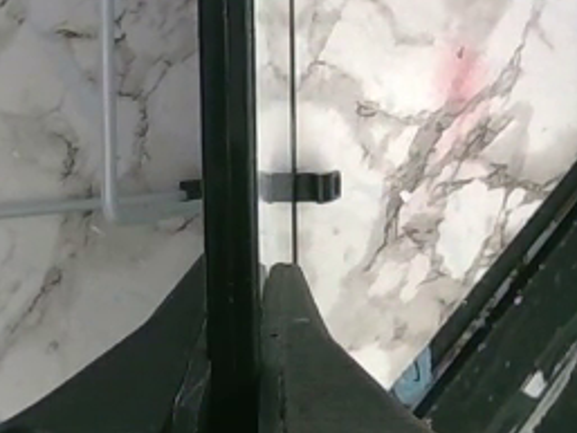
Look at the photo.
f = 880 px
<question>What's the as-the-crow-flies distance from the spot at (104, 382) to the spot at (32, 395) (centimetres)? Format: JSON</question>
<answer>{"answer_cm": 29}</answer>
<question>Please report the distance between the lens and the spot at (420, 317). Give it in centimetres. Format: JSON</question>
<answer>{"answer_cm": 47}</answer>
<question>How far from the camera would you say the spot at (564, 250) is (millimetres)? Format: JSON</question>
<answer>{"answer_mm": 527}</answer>
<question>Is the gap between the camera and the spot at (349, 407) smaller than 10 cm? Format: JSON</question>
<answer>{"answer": true}</answer>
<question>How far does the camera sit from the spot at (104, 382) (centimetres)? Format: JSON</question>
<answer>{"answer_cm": 9}</answer>
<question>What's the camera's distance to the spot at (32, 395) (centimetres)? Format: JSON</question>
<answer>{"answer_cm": 36}</answer>
